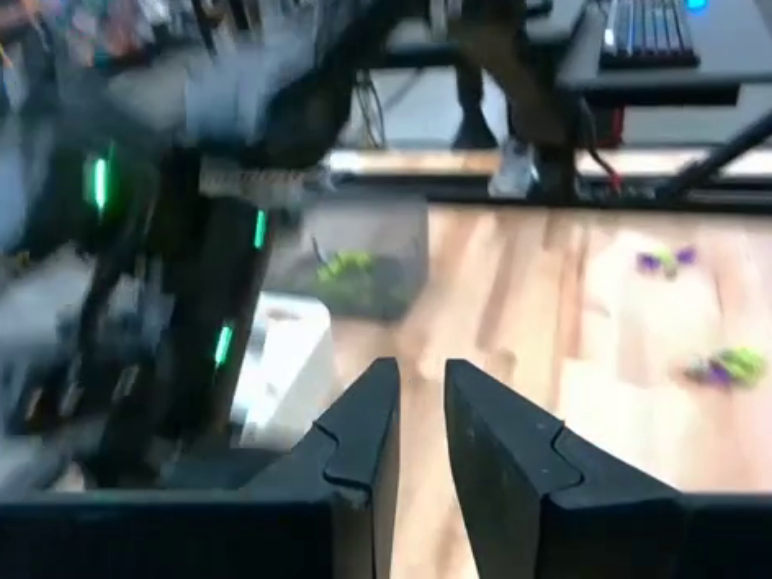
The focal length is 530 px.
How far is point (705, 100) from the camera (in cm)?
85.9
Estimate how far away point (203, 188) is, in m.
0.249
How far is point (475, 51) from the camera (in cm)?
43.6
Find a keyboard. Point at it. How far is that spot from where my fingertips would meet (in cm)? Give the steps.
Where the fingertips would meet: pixel (423, 382), depth ≈ 11.0 cm
Keyboard: pixel (648, 41), depth ≈ 90.7 cm
Forward = object depth - fingertip depth = 90.7 - 11.0 = 79.7 cm
Right of the fingertips ≈ 46.3 cm
Down from the fingertips ≈ -44.7 cm
Total distance = sqrt(forward^2 + right^2 + down^2) = sqrt(79.7^2 + 46.3^2 + (-44.7)^2) = 102.4 cm
